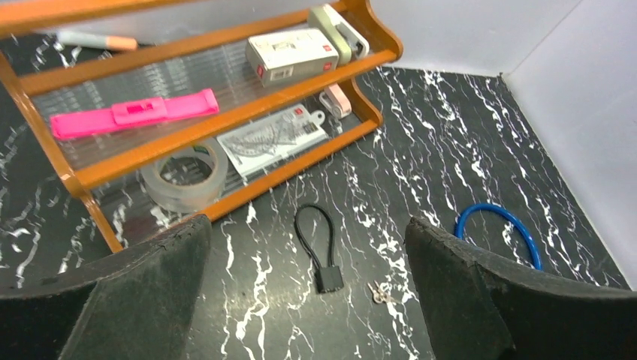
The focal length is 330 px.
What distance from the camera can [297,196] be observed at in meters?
0.530

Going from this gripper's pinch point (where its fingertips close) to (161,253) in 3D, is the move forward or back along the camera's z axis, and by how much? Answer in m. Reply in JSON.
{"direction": "back", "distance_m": 0.049}

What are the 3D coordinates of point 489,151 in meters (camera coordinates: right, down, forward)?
(0.393, -0.070, 0.717)

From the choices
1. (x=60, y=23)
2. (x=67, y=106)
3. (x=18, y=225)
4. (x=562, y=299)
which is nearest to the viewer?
(x=562, y=299)

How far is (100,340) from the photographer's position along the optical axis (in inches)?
2.82

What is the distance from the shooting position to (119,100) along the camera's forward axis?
35.7 centimetres

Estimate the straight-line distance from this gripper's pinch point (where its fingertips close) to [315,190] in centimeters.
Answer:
39.6

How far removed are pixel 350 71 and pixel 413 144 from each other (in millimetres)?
261

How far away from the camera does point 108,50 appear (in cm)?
57.1

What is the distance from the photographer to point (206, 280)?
43.1 centimetres

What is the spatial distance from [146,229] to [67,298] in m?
0.418

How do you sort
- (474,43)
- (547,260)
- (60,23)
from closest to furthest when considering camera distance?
(60,23), (547,260), (474,43)

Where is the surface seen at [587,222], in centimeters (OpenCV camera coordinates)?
(59.4, 8.5, 69.4)

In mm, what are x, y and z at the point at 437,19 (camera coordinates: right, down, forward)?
(274, -358, 705)

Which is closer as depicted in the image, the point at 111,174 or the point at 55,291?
the point at 55,291

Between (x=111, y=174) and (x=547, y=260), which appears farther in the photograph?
(x=547, y=260)

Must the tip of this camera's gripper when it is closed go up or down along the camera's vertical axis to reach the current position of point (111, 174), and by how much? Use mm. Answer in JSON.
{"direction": "up", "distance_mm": 26}

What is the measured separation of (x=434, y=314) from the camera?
0.115 m

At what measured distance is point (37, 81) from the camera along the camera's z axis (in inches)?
12.84

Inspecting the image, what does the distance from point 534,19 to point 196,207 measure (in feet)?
2.804

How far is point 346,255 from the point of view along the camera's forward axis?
19.85 inches

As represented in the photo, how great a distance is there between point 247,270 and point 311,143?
0.239 metres

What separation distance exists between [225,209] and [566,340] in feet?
1.436

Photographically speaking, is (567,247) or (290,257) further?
(567,247)

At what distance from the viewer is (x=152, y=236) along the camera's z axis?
0.436 meters

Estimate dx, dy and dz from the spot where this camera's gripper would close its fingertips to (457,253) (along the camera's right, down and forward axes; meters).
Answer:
(0.046, 0.003, -0.052)

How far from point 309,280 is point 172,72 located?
331mm
